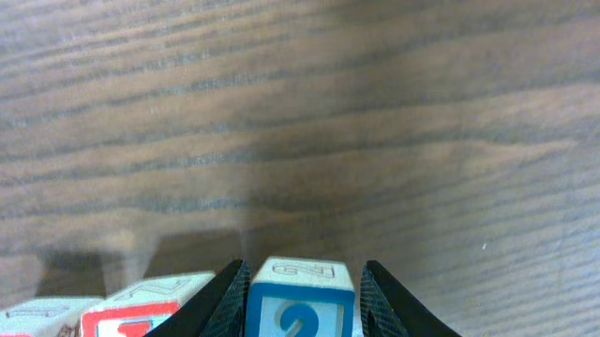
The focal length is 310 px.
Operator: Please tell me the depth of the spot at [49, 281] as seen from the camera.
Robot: 4.6 inches
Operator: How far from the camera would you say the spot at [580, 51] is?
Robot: 4.5 inches
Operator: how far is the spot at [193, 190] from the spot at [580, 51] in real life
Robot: 6.2 inches
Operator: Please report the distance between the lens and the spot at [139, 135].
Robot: 4.7 inches
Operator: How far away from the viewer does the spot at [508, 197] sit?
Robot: 4.4 inches
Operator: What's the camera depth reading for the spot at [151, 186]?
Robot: 4.7 inches
